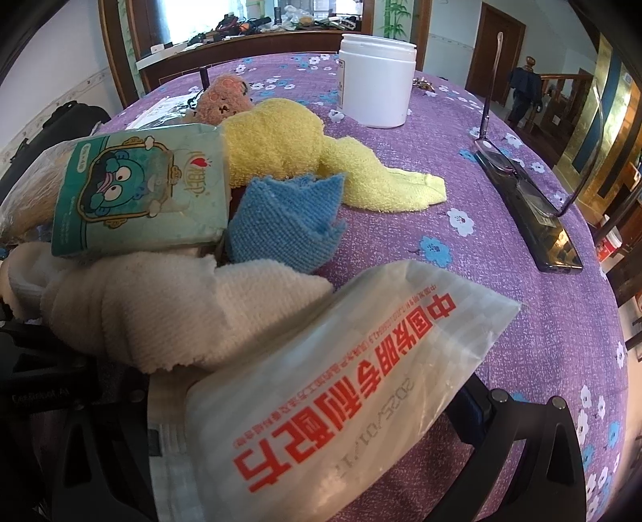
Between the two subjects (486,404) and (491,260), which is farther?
(491,260)

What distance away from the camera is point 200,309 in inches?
2.57

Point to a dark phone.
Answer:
(529, 216)

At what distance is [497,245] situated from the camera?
5.80 inches

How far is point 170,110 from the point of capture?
11.87 inches

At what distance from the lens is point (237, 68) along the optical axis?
0.418 metres

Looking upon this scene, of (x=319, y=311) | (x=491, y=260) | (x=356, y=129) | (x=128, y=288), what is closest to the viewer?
(x=128, y=288)

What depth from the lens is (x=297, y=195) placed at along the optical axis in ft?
0.293

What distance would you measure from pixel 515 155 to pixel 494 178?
0.108 meters

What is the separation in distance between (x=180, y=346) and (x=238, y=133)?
0.109 m

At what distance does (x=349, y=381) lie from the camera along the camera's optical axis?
65mm

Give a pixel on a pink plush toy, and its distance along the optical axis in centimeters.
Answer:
(223,100), 14.6 centimeters

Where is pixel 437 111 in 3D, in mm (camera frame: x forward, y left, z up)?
(282, -179, 242)

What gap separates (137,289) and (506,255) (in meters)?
0.210

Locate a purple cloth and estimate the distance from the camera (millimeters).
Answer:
(501, 281), 130 millimeters

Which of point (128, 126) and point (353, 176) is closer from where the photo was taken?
point (353, 176)

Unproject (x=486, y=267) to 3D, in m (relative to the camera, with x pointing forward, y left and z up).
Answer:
(0.136, -0.111, 0.003)

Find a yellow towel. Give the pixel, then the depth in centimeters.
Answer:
[321, 161], 15.0 centimeters

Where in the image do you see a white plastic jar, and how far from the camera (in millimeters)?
(375, 80), 186 millimeters

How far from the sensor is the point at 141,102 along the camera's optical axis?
37.8 centimetres

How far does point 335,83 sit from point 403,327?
16.92 inches

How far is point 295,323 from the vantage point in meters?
0.080
